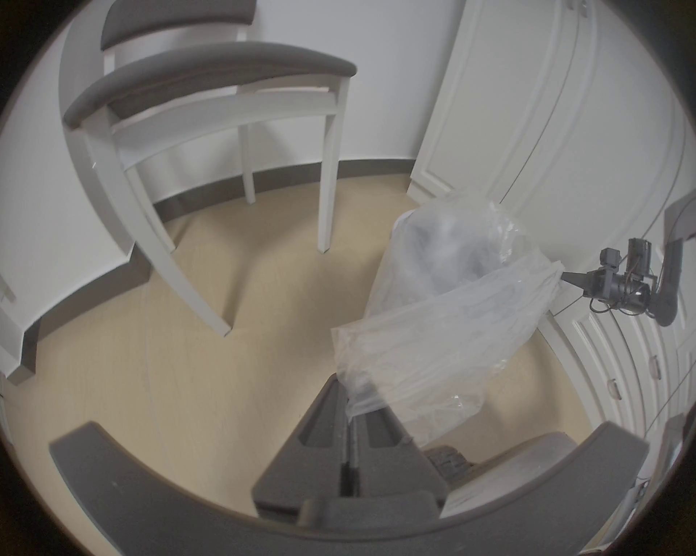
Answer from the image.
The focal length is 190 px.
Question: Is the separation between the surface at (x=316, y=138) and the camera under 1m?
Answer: yes

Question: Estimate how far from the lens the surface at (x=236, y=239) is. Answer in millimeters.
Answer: It's 519mm away.

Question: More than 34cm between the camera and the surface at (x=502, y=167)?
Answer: yes

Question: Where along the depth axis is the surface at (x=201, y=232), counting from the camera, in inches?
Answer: The surface at (x=201, y=232) sits about 20.4in away.

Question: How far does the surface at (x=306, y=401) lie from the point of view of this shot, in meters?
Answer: Its depth is about 0.308m.

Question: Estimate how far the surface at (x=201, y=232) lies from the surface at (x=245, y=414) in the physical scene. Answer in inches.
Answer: Roughly 22.1in.

